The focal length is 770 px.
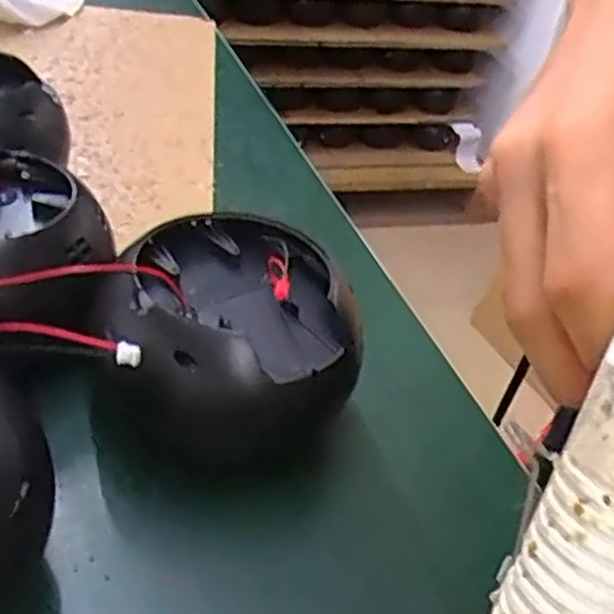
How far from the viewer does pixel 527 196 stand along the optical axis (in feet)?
0.770

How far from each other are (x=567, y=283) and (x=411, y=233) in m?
1.754

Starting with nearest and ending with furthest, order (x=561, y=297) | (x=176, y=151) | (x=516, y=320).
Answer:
(x=561, y=297), (x=516, y=320), (x=176, y=151)

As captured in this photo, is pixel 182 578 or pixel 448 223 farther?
pixel 448 223

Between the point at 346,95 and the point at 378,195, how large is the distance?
254 millimetres

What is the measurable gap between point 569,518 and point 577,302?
6.2 centimetres

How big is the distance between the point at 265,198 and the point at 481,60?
1493mm

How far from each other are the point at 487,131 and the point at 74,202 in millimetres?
1741

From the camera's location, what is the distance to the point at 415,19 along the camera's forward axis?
1.858 metres

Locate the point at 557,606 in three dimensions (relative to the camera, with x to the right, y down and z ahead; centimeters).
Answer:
(5.6, 6.7, 17.9)

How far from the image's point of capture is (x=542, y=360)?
9.44 inches

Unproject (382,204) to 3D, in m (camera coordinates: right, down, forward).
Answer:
(0.183, -0.253, 1.922)

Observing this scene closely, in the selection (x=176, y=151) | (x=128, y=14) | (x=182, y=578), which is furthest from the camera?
(x=128, y=14)

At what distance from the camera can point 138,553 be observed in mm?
338

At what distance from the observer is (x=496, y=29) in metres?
1.900

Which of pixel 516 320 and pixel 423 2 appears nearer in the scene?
pixel 516 320

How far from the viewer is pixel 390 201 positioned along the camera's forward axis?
1.932 metres

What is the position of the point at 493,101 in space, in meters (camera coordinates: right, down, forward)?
(0.458, -0.509, 1.951)

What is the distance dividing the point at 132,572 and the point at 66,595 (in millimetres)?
30

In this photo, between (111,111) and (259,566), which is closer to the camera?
(259,566)

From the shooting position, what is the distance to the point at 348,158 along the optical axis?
1.907 meters

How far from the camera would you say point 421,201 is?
1.957m

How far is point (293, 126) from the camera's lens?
185.9cm
